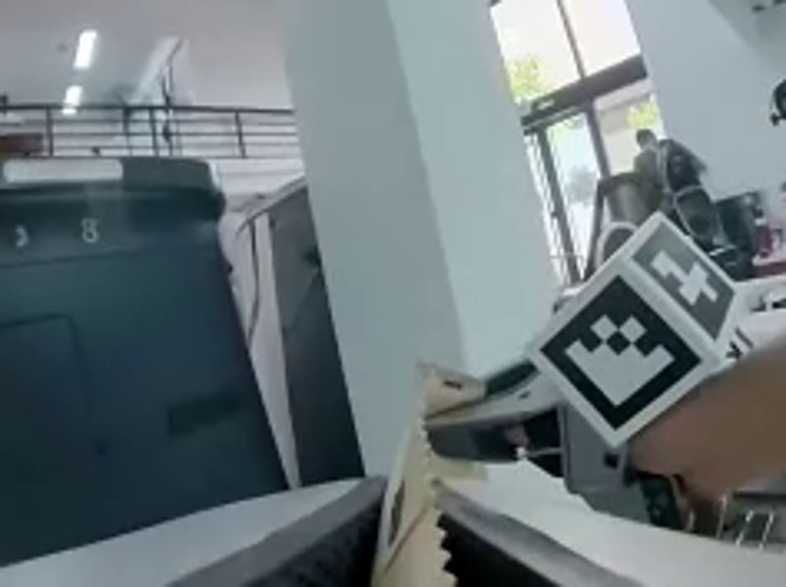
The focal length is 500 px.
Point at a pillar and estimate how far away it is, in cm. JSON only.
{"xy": [373, 51], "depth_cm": 56.2}
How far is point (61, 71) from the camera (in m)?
5.094
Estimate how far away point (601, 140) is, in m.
5.717
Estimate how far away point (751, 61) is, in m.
4.225
